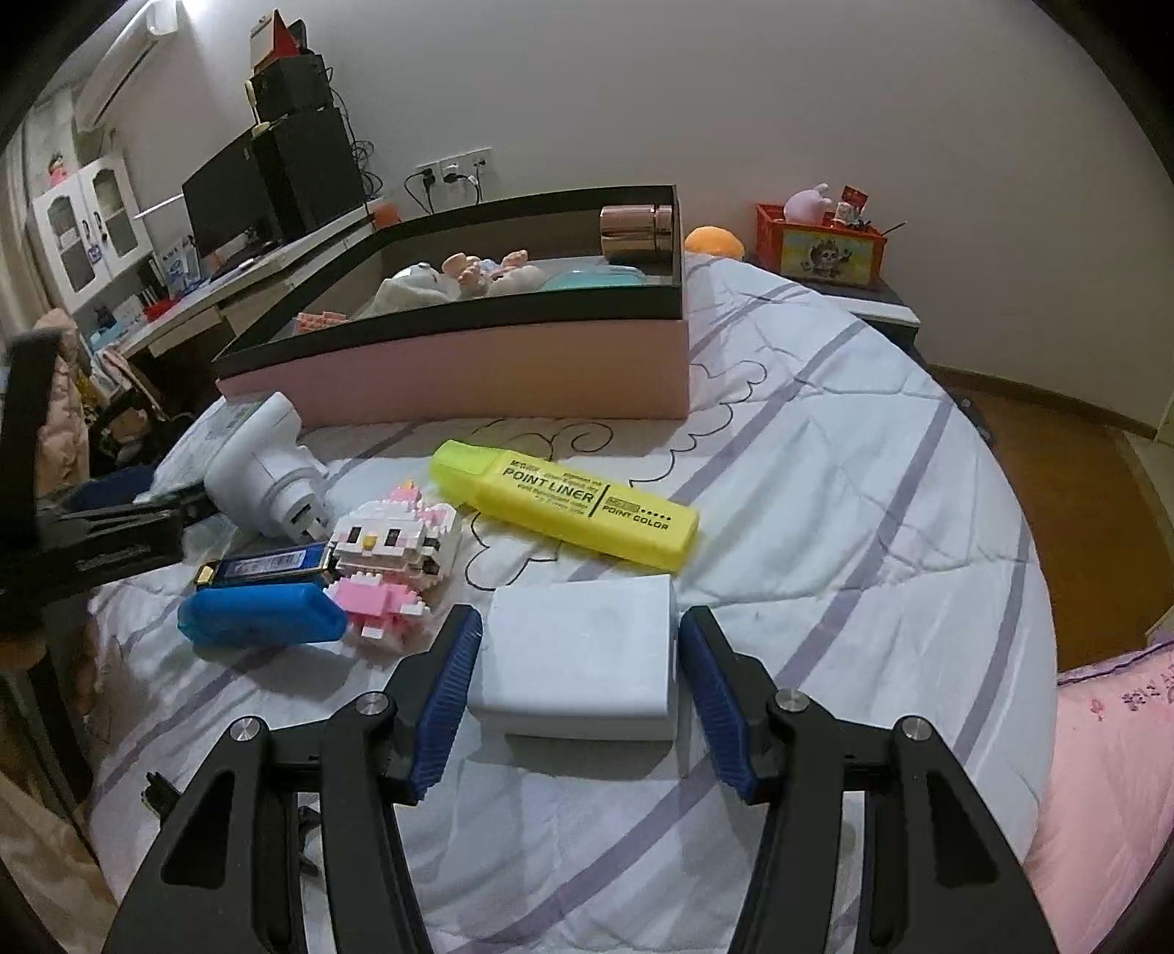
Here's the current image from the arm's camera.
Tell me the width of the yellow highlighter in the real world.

It's about 0.9 in across.

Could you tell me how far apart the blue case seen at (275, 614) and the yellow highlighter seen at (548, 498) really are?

3.7 in or so.

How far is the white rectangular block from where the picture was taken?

4.0 in or so.

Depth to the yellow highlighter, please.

5.8 in, roughly.

